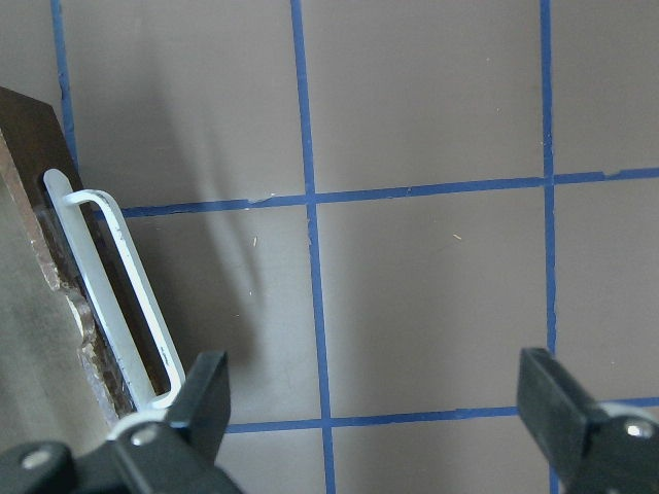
sideways move to the white bar handle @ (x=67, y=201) - 20 centimetres to the left
camera-to-white bar handle distance - 33 centimetres
wrist cam up-down from the gripper axis to the white bar handle - 3 centimetres up
